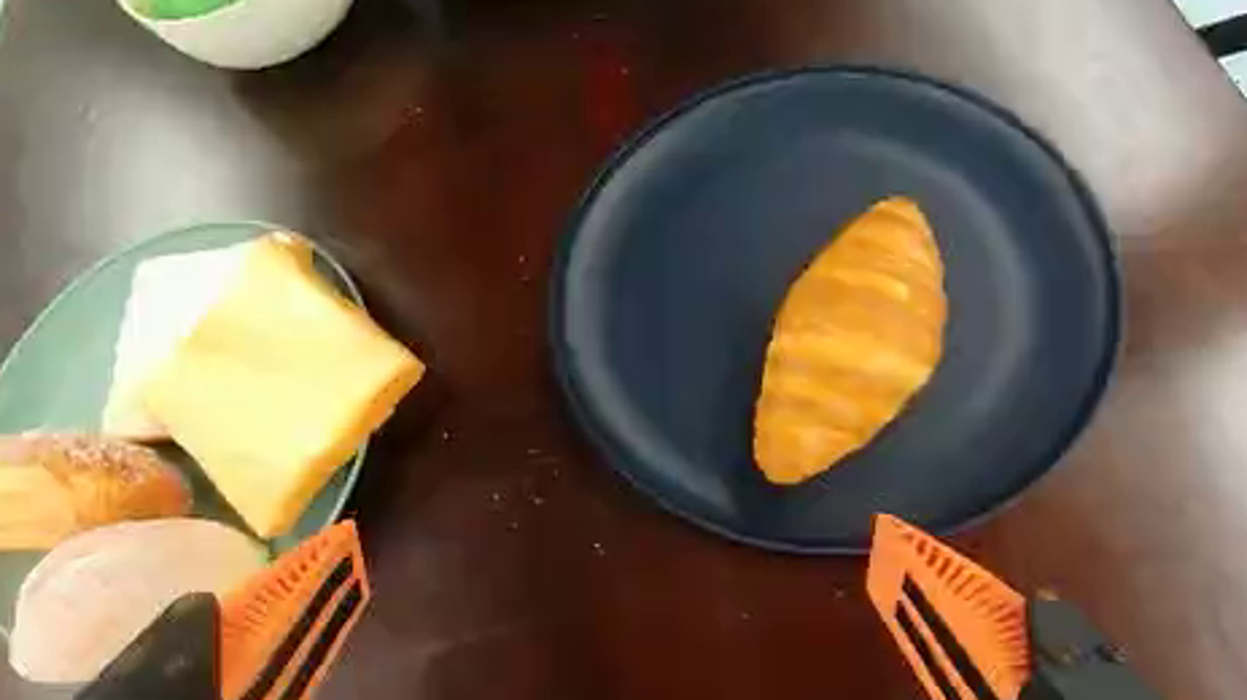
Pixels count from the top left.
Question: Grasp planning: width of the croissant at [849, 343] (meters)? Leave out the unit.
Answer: 0.068

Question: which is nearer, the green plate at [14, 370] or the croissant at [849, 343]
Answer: croissant

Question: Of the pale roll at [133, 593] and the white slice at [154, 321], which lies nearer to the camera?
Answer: pale roll

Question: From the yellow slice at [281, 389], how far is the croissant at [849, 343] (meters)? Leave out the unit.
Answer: 0.264

